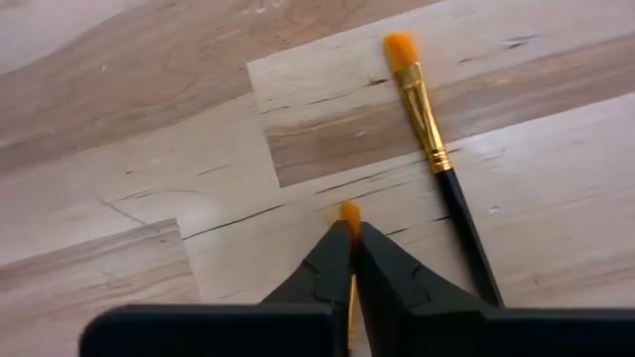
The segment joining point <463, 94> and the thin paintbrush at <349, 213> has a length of two inches.
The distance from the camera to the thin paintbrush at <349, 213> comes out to four inches.
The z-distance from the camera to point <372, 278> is three inches.
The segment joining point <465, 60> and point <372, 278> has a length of three inches.
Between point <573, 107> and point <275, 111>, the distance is three inches.
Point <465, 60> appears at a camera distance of four inches.
